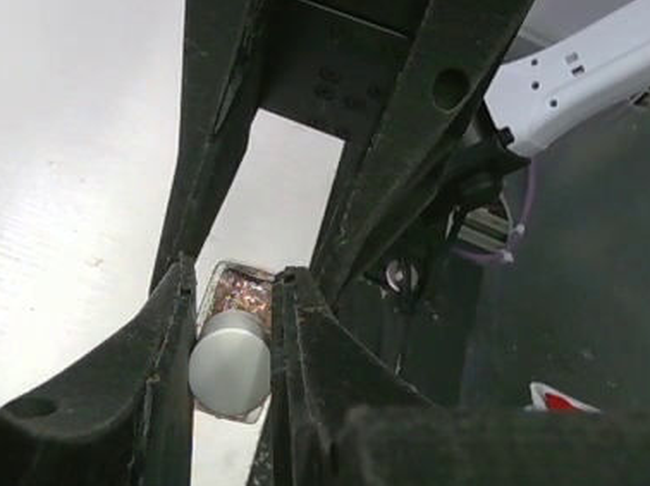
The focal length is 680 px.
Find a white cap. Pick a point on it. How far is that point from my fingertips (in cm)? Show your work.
Where the fingertips would meet: pixel (245, 282), depth ≈ 14.9 cm
White cap: pixel (229, 361), depth ≈ 11.7 cm
Forward = object depth − fingertip depth = 11.7 − 14.9 = -3.2 cm
Right of the fingertips ≈ -0.1 cm
Down from the fingertips ≈ 1.0 cm
Distance = √(forward² + right² + down²) = √((-3.2)² + (-0.1)² + 1.0²) = 3.4 cm
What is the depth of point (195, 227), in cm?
18.0
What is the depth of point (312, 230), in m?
0.59
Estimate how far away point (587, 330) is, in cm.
63.8
